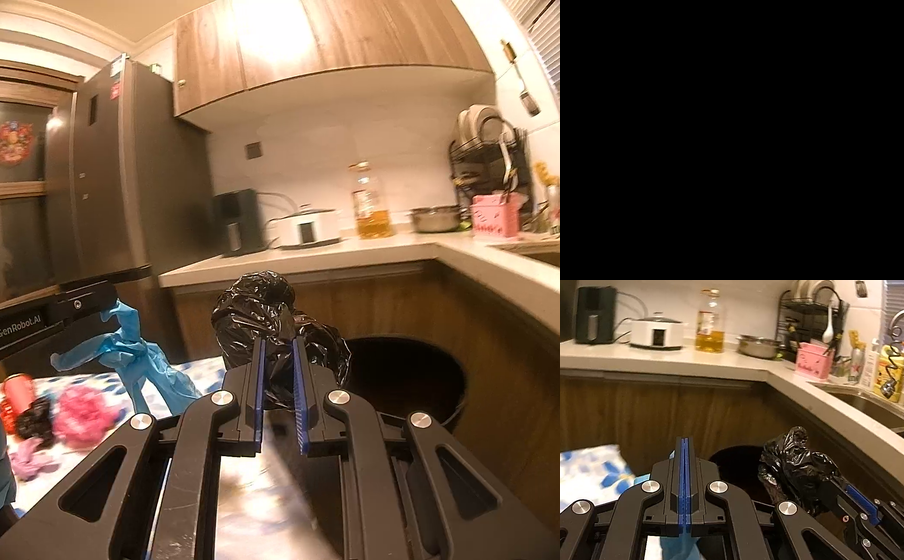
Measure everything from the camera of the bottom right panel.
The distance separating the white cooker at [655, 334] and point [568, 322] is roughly 56 cm.
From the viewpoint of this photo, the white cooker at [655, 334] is 89 cm away.
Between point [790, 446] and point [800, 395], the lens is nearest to point [790, 446].
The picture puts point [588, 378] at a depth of 67 cm.
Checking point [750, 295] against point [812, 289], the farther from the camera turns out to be point [750, 295].
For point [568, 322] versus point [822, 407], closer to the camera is point [822, 407].
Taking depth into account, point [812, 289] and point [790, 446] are 115 cm apart.
